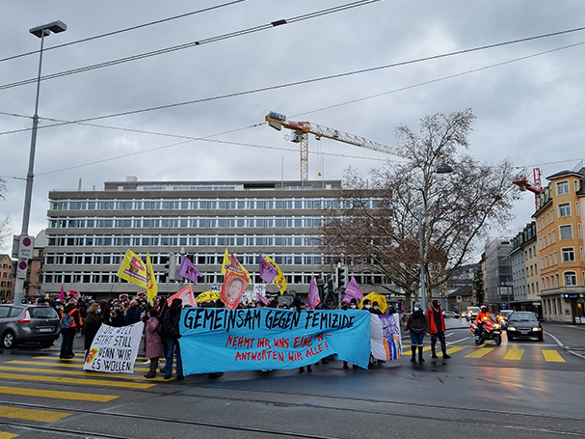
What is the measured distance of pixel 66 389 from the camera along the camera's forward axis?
29.9 ft

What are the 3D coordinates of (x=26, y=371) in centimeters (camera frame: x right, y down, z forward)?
(-623, 357, 1133)

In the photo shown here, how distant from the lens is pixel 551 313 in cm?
6371

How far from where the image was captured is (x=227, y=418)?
274 inches

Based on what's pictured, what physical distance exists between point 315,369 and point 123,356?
15.6 feet

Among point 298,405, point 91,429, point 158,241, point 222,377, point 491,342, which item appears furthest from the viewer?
point 158,241

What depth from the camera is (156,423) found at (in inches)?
262

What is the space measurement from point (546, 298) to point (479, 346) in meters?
53.0

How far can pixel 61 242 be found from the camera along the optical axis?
71451 millimetres

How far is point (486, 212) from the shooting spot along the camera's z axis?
1383 inches

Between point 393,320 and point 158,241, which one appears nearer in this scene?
point 393,320

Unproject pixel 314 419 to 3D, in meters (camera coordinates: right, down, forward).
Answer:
(0.32, 2.86, 6.96)

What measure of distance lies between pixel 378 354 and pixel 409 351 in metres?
4.46

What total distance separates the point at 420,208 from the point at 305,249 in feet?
101

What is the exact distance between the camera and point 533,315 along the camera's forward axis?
25.3 meters

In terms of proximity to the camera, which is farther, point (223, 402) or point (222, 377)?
point (222, 377)

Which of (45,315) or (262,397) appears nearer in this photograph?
(262,397)

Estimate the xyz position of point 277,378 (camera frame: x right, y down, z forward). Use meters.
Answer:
(-0.35, 3.57, 10.91)

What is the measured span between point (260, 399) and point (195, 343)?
312 centimetres

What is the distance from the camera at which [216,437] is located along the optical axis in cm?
598

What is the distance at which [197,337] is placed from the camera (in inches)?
438

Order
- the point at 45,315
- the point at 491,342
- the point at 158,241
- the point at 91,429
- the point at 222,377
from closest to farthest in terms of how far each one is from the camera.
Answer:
1. the point at 91,429
2. the point at 222,377
3. the point at 45,315
4. the point at 491,342
5. the point at 158,241

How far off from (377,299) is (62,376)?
1342cm
